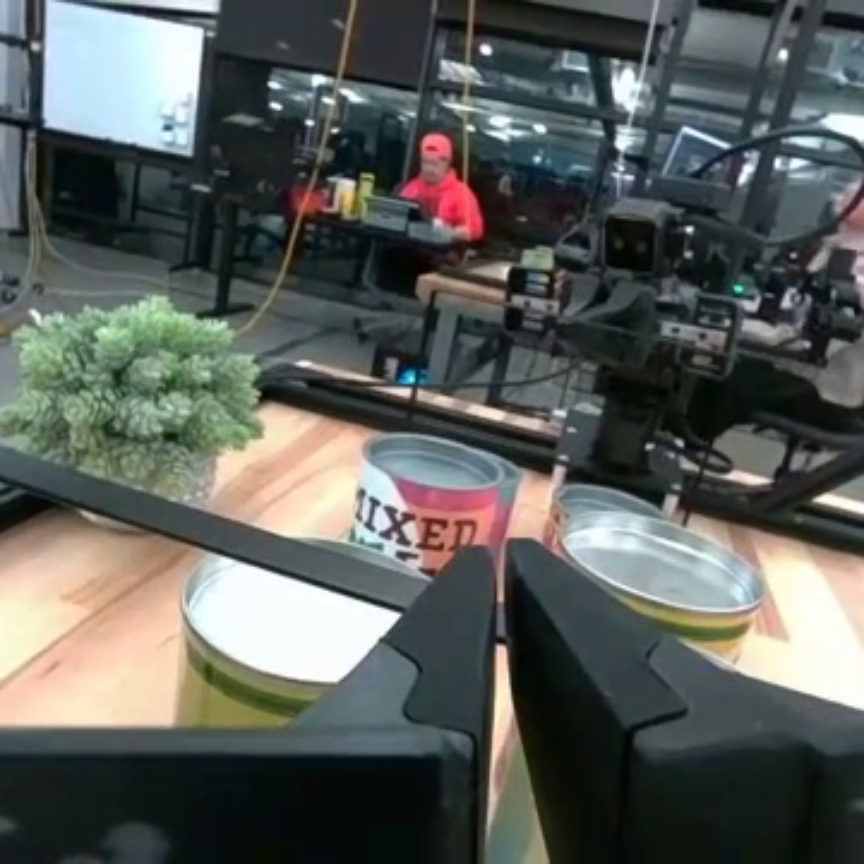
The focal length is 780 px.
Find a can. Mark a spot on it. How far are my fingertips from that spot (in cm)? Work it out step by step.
Where the fingertips would meet: at (495, 576), depth ~ 11.0 cm
Can: at (428, 483), depth ~ 25.9 cm
Ahead = object depth - fingertip depth = 25.9 - 11.0 = 14.9 cm
Right of the fingertips ~ -0.8 cm
Down from the fingertips ~ -0.5 cm
Total distance = sqrt(ahead**2 + right**2 + down**2) = sqrt(14.9**2 + (-0.8)**2 + (-0.5)**2) = 14.9 cm
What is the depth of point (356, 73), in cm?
408.4
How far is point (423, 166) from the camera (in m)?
3.934
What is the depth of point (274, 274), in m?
4.608
